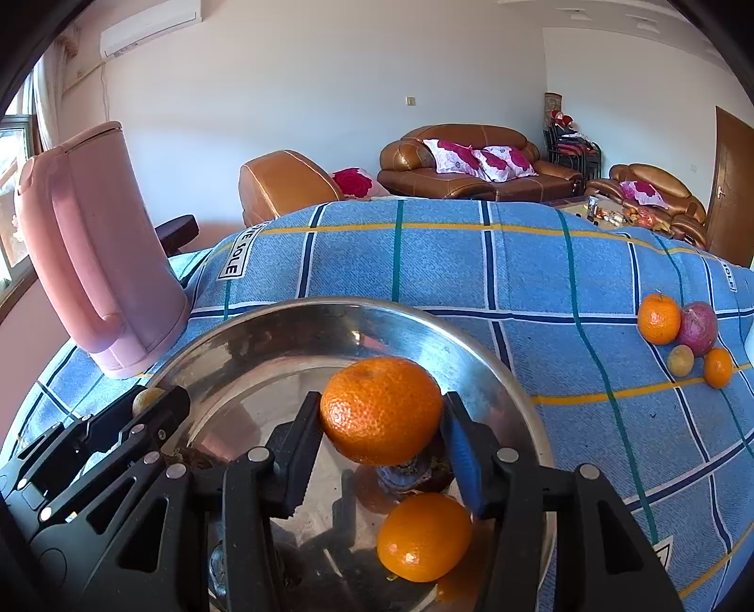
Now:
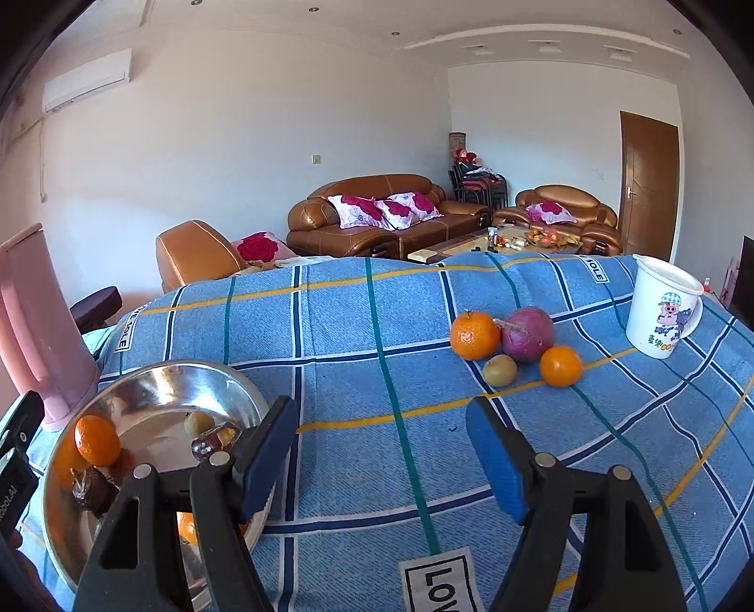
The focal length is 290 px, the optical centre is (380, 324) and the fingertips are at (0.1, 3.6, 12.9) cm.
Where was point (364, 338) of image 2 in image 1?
[561, 299]
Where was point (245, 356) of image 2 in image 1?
[423, 299]
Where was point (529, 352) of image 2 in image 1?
[701, 348]
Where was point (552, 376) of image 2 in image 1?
[714, 375]
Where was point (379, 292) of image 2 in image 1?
[577, 250]
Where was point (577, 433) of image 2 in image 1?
[725, 436]
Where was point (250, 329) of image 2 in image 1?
[431, 266]
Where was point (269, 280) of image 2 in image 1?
[451, 210]
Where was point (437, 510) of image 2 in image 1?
[652, 499]
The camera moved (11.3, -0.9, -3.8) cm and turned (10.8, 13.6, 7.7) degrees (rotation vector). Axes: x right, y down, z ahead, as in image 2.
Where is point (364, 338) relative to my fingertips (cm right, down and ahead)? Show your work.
Same point in image 1: (561, 299)
Lens distortion: too large to triangulate
Estimated depth ≈ 27.8 cm
Right of the camera = (x − centre x) × depth / focal length = (364 − 380) × 27.8 / 290 = -1.5 cm
Down from the camera = (y − centre y) × depth / focal length = (338 − 324) × 27.8 / 290 = 1.3 cm
Offset = (right, down, depth) − fingertips = (-1.5, 1.3, 27.8) − (0.1, 3.6, 12.9) = (-1.6, -2.3, 14.9) cm
If I closed now, would that point be between the fingertips? no
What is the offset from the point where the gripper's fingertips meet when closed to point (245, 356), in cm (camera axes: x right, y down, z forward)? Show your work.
Same point in image 1: (423, 299)
Lens distortion: too large to triangulate
Estimated depth ≈ 26.5 cm
Right of the camera ≈ -13.4 cm
Down from the camera ≈ 3.2 cm
Offset = (right, down, depth) − fingertips = (-13.4, 3.2, 26.5) − (0.1, 3.6, 12.9) = (-13.5, -0.4, 13.6) cm
If I closed now, would that point be between the fingertips? no
